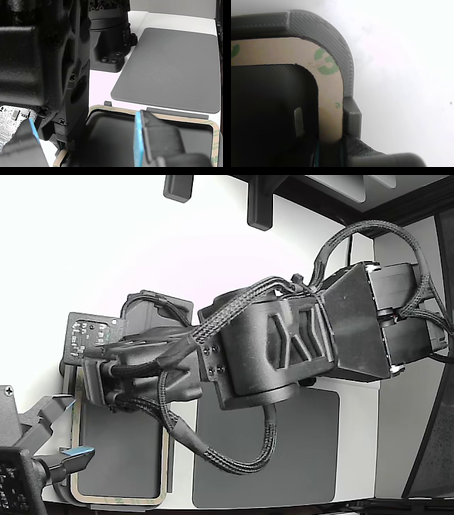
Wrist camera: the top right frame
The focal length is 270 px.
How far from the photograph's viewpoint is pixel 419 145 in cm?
22.0

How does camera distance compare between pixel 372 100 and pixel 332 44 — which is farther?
pixel 372 100

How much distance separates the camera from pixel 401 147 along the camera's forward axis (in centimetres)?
21.8

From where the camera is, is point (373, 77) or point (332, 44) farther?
point (373, 77)

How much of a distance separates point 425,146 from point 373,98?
70mm

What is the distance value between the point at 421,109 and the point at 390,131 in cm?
3.1

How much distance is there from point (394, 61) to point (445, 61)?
0.150ft

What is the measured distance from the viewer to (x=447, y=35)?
19.6 centimetres

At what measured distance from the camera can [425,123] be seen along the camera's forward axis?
215mm

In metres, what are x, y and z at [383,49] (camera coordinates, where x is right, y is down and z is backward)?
(0.029, -0.025, -0.191)

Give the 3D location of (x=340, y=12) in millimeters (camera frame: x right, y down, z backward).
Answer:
(-1, -49, -180)

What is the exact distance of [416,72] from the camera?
20.0 centimetres

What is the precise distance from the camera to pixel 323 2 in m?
0.18

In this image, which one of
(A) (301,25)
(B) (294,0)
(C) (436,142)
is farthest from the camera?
(C) (436,142)

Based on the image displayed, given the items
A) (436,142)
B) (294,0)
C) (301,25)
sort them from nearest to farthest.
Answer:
(301,25)
(294,0)
(436,142)

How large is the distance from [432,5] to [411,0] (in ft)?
0.06

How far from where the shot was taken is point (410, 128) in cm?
21.4

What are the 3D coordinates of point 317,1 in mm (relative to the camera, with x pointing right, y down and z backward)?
(-17, -56, -175)

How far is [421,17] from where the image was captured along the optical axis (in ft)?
0.62

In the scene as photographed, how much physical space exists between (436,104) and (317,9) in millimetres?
122

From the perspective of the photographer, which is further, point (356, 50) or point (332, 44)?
point (356, 50)

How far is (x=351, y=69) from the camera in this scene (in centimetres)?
13.7

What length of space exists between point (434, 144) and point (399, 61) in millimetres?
86
